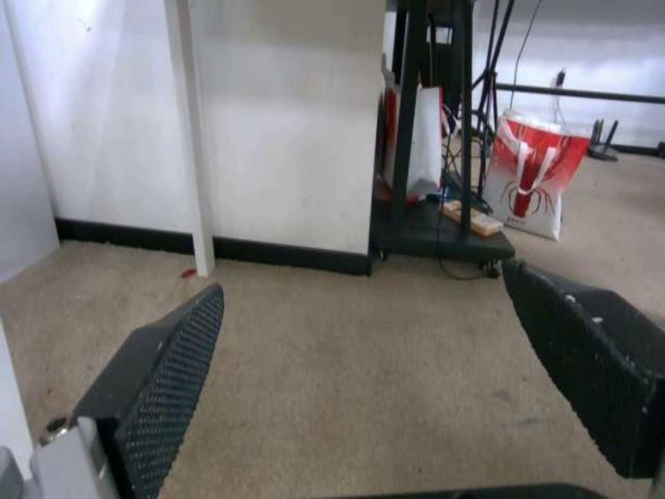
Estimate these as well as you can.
### Say how far the spot at (485, 23) is from the spot at (562, 111). Use m. Leave out the unit.
0.826

### What's the range from the camera to the spot at (562, 111) (m)? Leave out the unit.
2.582

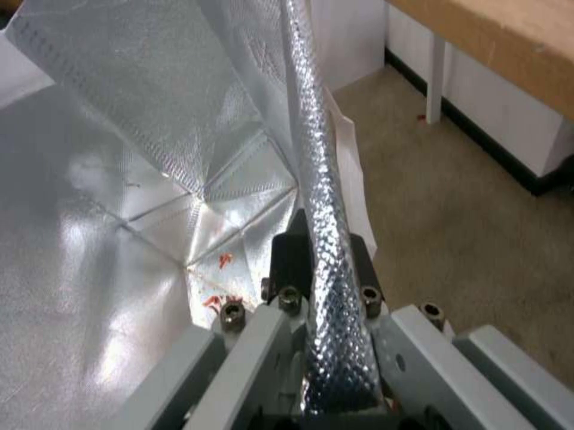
### Say how far the spot at (234, 128) is from the spot at (420, 286). Use m. Leave out the unit.
0.752

### What's the range from the camera to the spot at (234, 128) (m)? Leave out the unit.
0.263

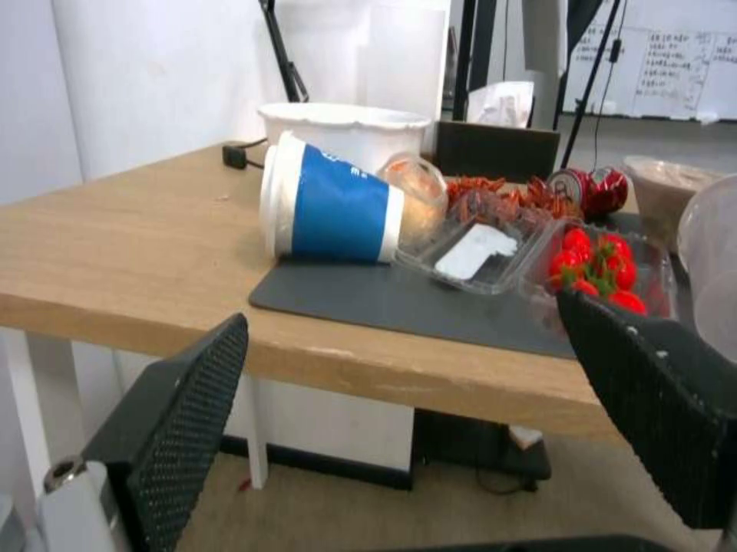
### Say how far the spot at (663, 95) is from the spot at (404, 182). Use m. Leave out the unit.
2.624

### What's the range from the camera to the spot at (568, 36) (m)? Leave out the unit.
1.164

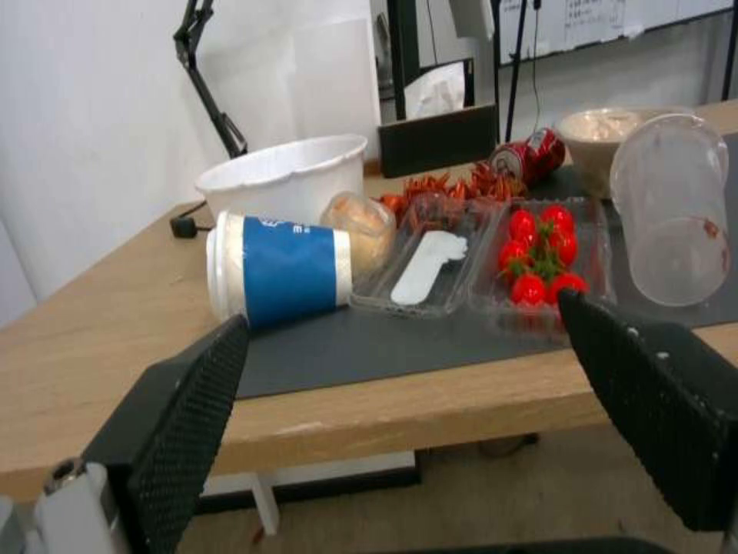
### Say how far the spot at (647, 368) is from the spot at (684, 175). Use m. Leave out the unit.
0.273

### What's the range from the camera to the spot at (684, 175) (m)? Leave out the unit.
0.274

